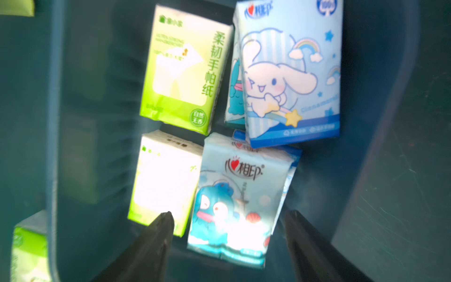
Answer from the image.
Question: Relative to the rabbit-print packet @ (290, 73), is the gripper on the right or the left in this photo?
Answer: Left.

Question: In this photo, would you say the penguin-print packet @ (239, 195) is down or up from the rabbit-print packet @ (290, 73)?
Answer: Down.

